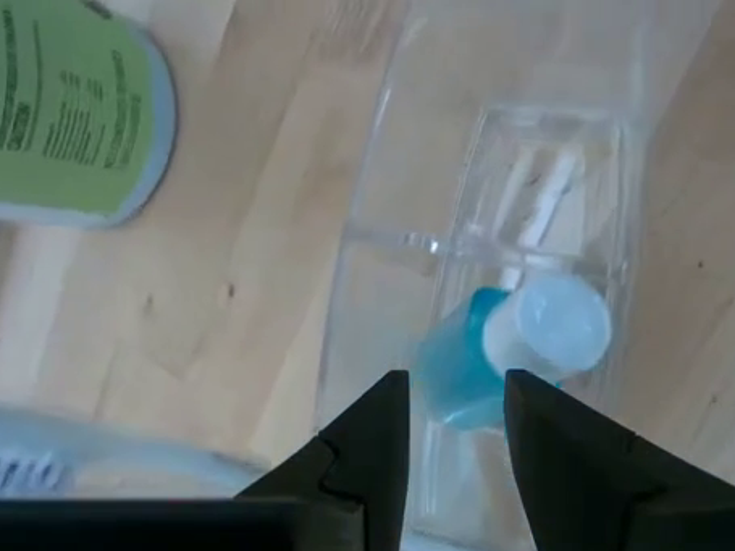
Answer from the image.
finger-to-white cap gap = 3 cm
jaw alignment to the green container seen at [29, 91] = 14 cm to the left, 6 cm up
